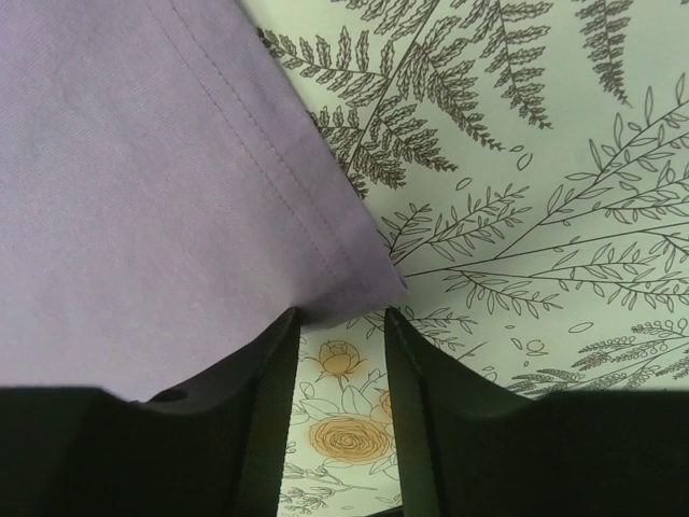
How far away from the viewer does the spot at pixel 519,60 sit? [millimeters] Somewhere near 100 mm.
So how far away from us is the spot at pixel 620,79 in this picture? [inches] It's roughly 4.0 in from the lens.
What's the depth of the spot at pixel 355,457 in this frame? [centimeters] Looks like 20.8 cm.
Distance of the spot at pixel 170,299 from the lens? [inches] About 6.2 in from the camera.
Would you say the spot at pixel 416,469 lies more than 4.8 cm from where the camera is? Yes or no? yes
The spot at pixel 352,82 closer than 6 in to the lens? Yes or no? yes
